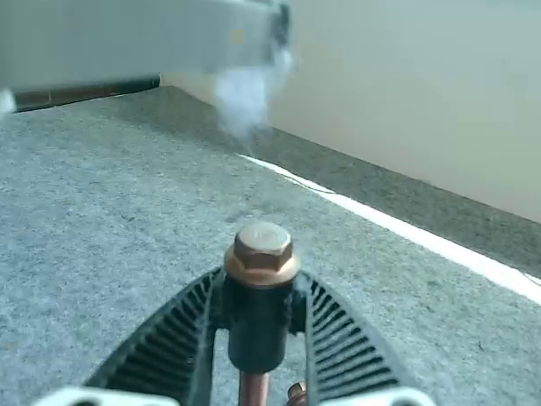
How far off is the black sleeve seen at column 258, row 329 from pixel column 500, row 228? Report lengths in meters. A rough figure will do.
0.38 m
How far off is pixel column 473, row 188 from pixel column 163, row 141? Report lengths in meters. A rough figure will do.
0.40 m
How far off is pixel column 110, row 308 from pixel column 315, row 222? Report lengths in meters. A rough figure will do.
0.20 m
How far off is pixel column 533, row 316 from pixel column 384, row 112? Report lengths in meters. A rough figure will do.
0.28 m
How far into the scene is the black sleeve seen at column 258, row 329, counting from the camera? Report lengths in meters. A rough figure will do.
0.12 m
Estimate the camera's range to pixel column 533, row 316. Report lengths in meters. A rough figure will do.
0.30 m
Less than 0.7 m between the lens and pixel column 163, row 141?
yep
